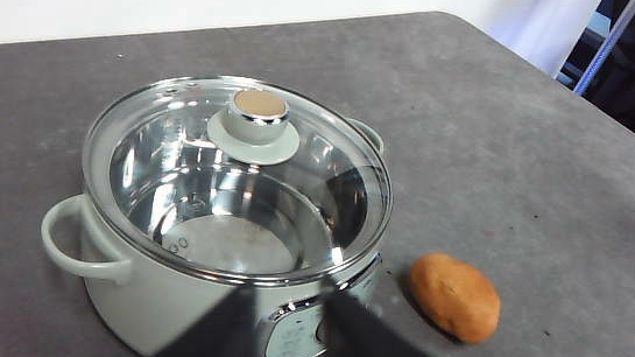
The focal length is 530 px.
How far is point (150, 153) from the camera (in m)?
0.457
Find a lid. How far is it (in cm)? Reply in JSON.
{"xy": [237, 181], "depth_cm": 52.1}
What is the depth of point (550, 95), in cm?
93.0
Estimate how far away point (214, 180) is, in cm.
51.6
